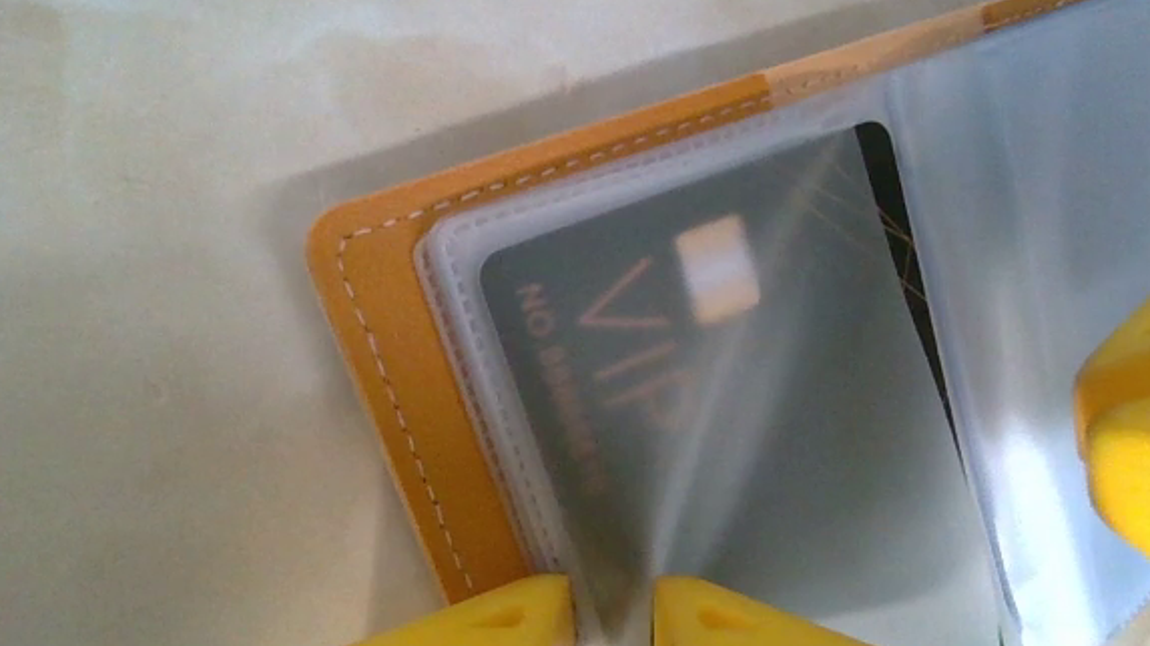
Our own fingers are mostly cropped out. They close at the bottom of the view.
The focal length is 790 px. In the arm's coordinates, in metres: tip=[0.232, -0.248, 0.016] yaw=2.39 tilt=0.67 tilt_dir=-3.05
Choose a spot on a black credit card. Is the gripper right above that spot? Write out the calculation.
Black credit card: at (717, 424)
Going straight down, the gripper lands at: (609, 617)
Error right in the picture: about 0.013 m
Error up in the picture: about 0.023 m
Picture right, in the arm's axes = (cos(yaw), sin(yaw)) = (cos(2.39), sin(2.39)) = (-0.731, 0.683)
Picture up, in the arm's axes = (-sin(yaw), cos(yaw)) = (-0.683, -0.731)
Move = error right * picture right + error up * picture up = 0.013 * (-0.731, 0.683) + 0.023 * (-0.683, -0.731) = (-0.025, -0.008) m
New position = tip + move = (0.232, -0.248) + (-0.025, -0.008) = (0.207, -0.256) m
Distance to move = sqrt((-0.025)^2 + (-0.008)^2) = 0.026 m
Lined up (within 0.02 m)? 0.026 >= 0.02, so no
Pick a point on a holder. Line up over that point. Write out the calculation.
Holder: at (386, 364)
Going straight down, the gripper lands at: (609, 617)
Error right in the picture: about -0.027 m
Error up in the picture: about 0.030 m
Picture right, in the arm's axes = (cos(yaw), sin(yaw)) = (cos(2.39), sin(2.39)) = (-0.731, 0.683)
Picture up, in the arm's axes = (-sin(yaw), cos(yaw)) = (-0.683, -0.731)
Move = error right * picture right + error up * picture up = -0.027 * (-0.731, 0.683) + 0.030 * (-0.683, -0.731) = (-0.001, -0.040) m
New position = tip + move = (0.232, -0.248) + (-0.001, -0.040) = (0.231, -0.288) m
Distance to move = sqrt((-0.001)^2 + (-0.040)^2) = 0.040 m
Already lined up (within 0.02 m)? 0.040 >= 0.02, so no
